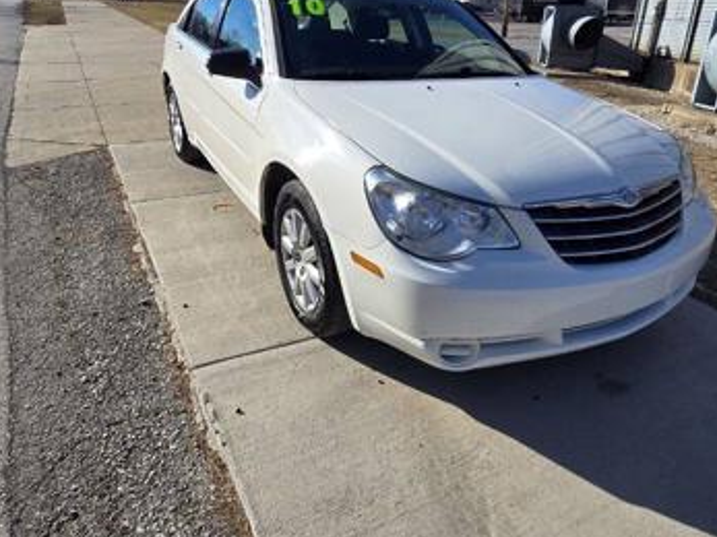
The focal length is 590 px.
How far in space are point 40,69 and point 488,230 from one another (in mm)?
11411

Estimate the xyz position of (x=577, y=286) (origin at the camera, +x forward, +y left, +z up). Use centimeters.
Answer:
(208, -79, -6)

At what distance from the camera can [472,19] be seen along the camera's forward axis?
3916 mm

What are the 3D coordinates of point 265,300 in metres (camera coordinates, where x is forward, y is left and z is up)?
(3.18, 0.48, -0.16)

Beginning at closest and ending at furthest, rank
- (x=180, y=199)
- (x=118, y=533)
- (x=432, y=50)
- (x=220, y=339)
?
1. (x=118, y=533)
2. (x=220, y=339)
3. (x=432, y=50)
4. (x=180, y=199)

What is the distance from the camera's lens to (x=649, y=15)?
41.6 ft

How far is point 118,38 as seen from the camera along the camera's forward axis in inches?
637

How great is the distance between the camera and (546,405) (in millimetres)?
2471

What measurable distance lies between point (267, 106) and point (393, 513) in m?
2.01

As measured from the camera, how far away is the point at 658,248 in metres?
2.34

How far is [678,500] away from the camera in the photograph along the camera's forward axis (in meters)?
2.06

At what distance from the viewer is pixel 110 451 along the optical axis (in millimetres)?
2327

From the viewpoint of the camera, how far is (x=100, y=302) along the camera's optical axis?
3288 mm

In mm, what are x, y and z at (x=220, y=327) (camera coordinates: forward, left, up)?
(2965, 666, -275)

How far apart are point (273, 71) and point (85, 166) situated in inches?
124

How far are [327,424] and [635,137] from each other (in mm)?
1853

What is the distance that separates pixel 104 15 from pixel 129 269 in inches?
1061

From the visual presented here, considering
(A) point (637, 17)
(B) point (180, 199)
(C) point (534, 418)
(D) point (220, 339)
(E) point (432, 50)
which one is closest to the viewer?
(C) point (534, 418)

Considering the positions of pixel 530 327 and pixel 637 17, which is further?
pixel 637 17

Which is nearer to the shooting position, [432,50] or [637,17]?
[432,50]

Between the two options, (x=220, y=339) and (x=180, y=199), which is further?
(x=180, y=199)

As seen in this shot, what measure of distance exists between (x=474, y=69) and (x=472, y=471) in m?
2.27

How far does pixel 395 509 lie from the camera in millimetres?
2040
